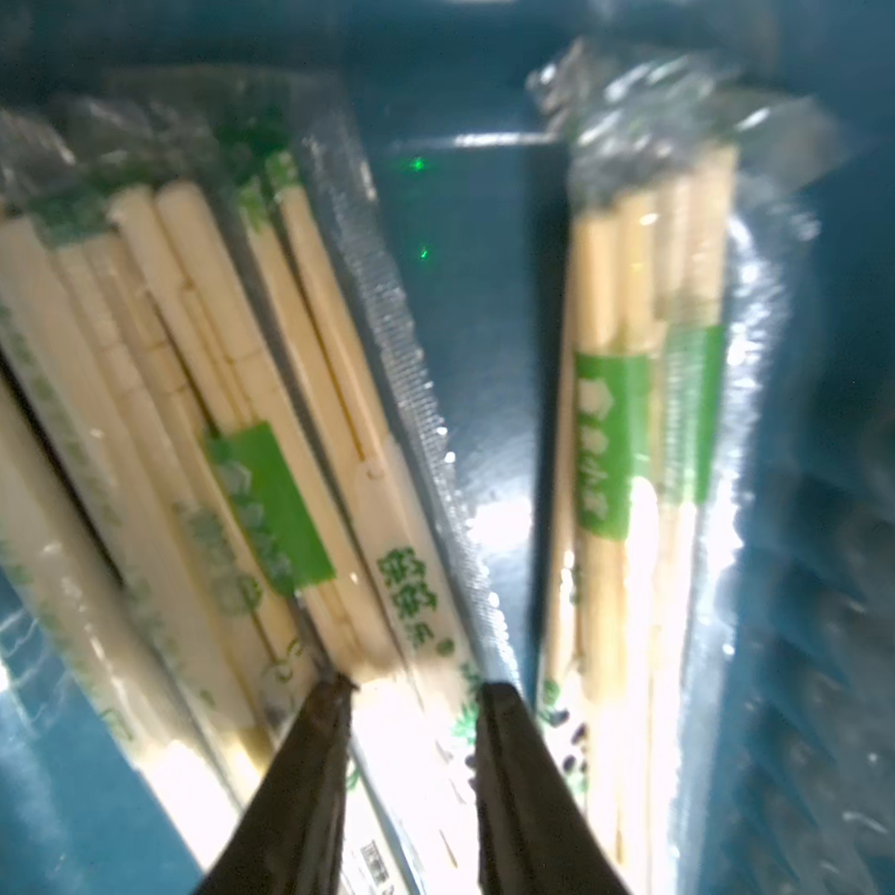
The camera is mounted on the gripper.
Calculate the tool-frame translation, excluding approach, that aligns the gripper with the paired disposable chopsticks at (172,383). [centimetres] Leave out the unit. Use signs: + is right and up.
-3.2, 5.7

